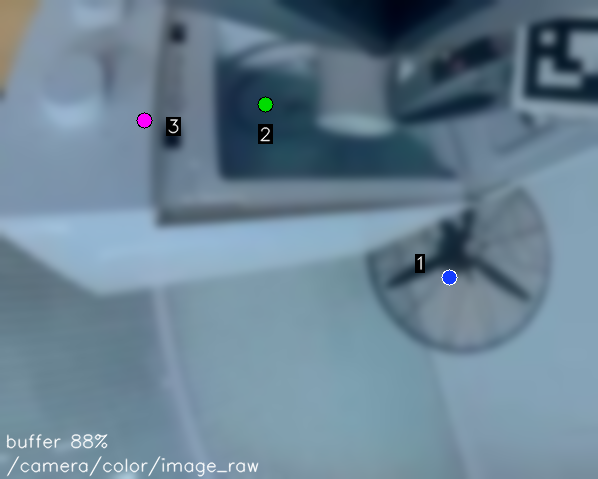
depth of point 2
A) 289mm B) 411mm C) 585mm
B) 411mm
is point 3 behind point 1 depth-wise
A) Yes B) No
B) No
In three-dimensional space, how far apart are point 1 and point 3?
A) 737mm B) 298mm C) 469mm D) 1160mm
D) 1160mm
